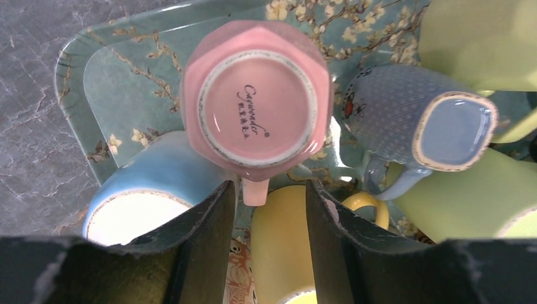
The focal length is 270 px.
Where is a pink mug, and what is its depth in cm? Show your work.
Location: (258, 92)
Edge pixels: (200, 154), (313, 43)
Span in the image = √((313 − 200)² + (154 − 43)²) = 158 px
True span ≈ 6.7 cm
Distance = focal length × true span ÷ span in the image = 270 × 6.7 ÷ 158 = 11.4 cm
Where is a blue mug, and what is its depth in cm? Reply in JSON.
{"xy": [422, 121], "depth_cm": 13.9}
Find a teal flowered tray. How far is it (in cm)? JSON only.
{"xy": [121, 61], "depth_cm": 20.1}
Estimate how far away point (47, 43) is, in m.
0.20
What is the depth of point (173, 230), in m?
0.08
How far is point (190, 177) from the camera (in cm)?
15.5
